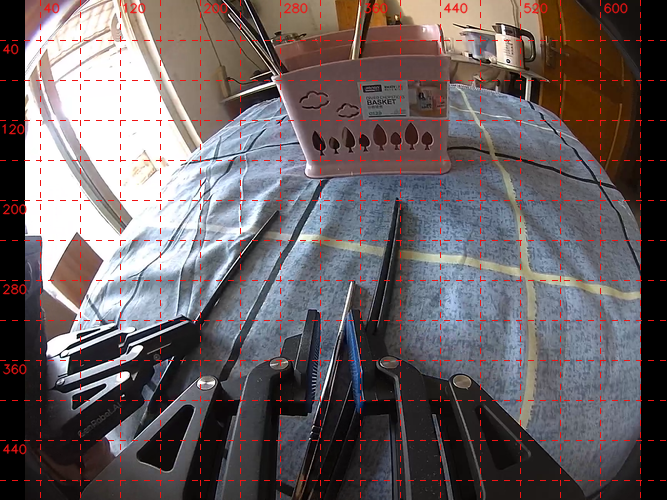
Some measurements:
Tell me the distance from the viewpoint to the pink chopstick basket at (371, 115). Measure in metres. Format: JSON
{"value_m": 0.166}
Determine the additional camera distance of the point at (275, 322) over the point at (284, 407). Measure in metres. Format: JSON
{"value_m": 0.074}
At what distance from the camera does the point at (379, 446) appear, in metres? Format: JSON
{"value_m": 0.084}
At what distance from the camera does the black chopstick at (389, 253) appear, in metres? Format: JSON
{"value_m": 0.149}
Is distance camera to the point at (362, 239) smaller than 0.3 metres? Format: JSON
{"value": true}
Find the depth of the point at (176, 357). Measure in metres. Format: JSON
{"value_m": 0.132}
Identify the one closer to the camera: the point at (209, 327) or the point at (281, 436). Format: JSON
{"value": "point at (281, 436)"}
